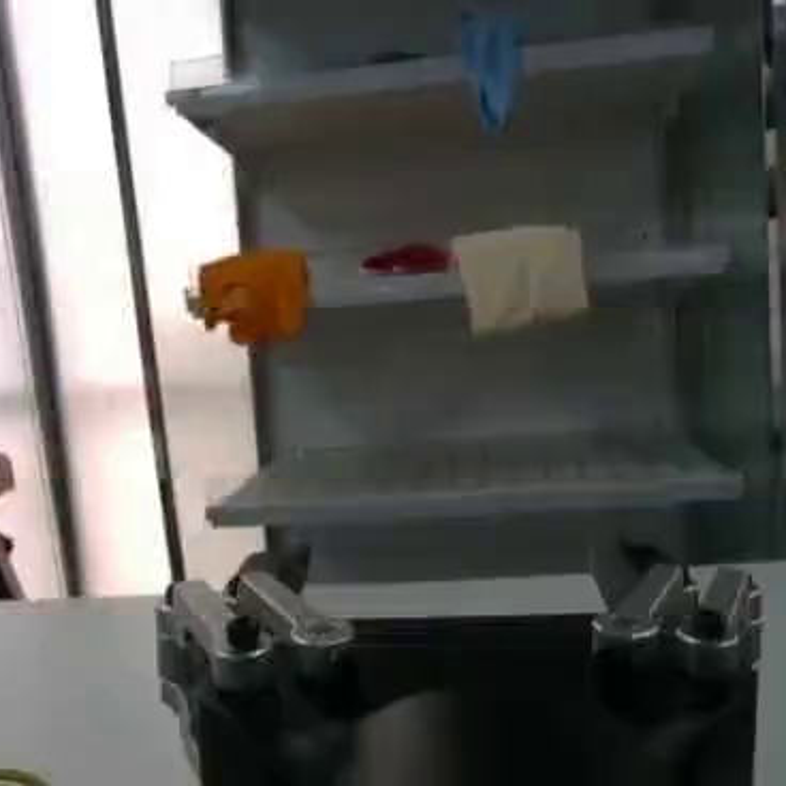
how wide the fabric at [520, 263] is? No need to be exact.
I'd estimate 19 centimeters.
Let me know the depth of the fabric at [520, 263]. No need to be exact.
Somewhere near 111 centimeters.
